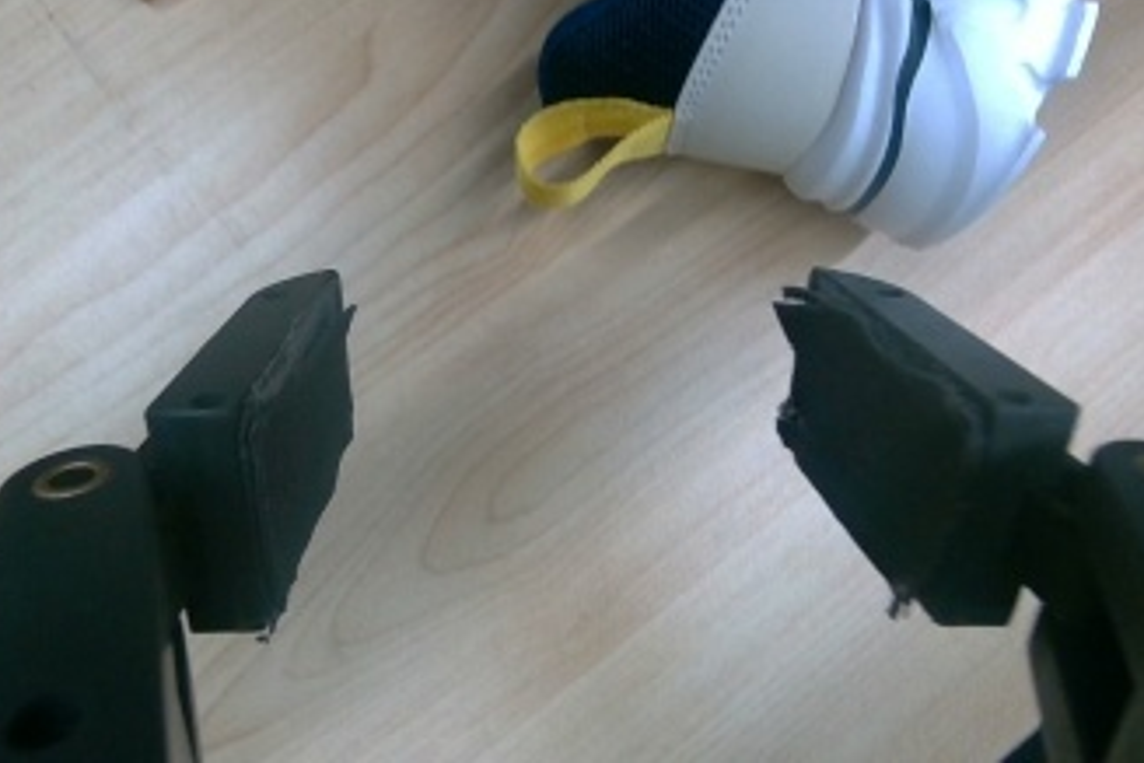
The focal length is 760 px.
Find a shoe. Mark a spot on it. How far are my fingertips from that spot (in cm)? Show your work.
Where the fingertips would meet: at (555, 310), depth ~ 10.8 cm
Shoe: at (837, 54), depth ~ 14.9 cm
Forward = object depth - fingertip depth = 14.9 - 10.8 = 4.1 cm
Right of the fingertips ~ 5.8 cm
Down from the fingertips ~ -5.2 cm
Total distance = sqrt(forward**2 + right**2 + down**2) = sqrt(4.1**2 + 5.8**2 + (-5.2)**2) = 8.8 cm
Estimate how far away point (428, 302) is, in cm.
20.8
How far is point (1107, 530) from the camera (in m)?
0.064
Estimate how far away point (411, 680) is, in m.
0.196
